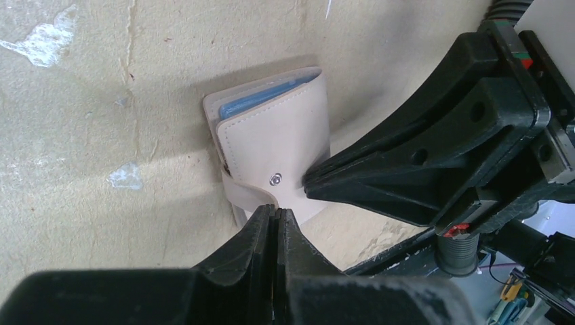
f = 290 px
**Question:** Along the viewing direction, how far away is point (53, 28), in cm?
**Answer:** approximately 11.8 cm

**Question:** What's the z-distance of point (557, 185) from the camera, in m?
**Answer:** approximately 0.120 m

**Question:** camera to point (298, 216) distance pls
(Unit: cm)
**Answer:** approximately 21.5 cm

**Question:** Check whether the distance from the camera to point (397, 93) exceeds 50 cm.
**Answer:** no

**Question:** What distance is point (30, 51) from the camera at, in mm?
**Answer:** approximately 118 mm

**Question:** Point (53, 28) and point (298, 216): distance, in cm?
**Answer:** approximately 17.0 cm

